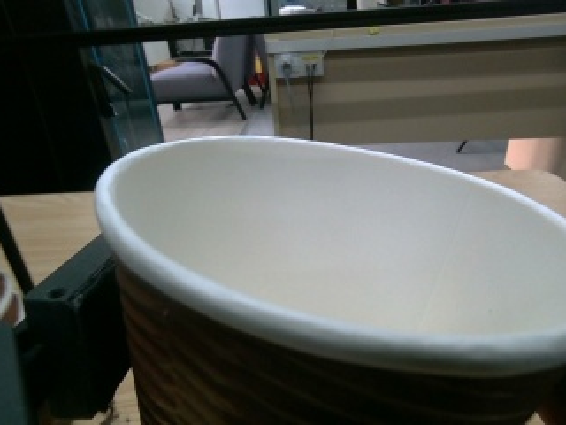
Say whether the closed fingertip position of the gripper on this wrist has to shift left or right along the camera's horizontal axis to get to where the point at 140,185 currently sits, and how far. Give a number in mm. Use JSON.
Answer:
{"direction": "left", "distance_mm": 42}

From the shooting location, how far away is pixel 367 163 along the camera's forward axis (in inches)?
5.26

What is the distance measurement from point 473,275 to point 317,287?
4.9 centimetres

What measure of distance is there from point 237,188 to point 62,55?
144.3 cm

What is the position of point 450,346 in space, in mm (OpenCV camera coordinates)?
(18, 15, 42)

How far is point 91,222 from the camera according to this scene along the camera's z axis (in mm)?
374

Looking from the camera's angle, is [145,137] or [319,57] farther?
[145,137]

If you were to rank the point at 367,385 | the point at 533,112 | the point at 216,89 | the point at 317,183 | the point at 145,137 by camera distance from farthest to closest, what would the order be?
the point at 216,89 > the point at 145,137 > the point at 533,112 > the point at 317,183 > the point at 367,385

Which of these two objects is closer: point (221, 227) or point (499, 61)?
point (221, 227)

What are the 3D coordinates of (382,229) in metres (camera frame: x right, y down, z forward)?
(0.032, 0.005, 0.120)

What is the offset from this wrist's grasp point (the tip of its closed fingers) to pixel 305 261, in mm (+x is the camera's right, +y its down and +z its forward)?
(-5, 9, 13)

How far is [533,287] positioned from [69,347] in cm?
8.9

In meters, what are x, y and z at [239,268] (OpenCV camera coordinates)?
(-0.013, 0.017, 0.115)

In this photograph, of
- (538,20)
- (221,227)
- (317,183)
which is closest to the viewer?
(221,227)

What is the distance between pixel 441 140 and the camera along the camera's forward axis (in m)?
1.450

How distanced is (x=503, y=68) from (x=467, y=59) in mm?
131

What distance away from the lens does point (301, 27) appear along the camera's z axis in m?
0.966

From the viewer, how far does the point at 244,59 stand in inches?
134.08

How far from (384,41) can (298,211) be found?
133.6 cm

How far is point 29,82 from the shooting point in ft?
4.078

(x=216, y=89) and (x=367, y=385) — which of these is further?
(x=216, y=89)

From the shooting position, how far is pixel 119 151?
150.7 centimetres

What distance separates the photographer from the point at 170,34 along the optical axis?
963mm

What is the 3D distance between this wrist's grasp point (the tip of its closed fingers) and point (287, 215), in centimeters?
1.7

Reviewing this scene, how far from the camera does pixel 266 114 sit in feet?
10.989

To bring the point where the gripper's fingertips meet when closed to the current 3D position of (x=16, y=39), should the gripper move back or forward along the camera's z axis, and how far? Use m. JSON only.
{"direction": "forward", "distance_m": 0.925}

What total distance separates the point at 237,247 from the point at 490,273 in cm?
6.8
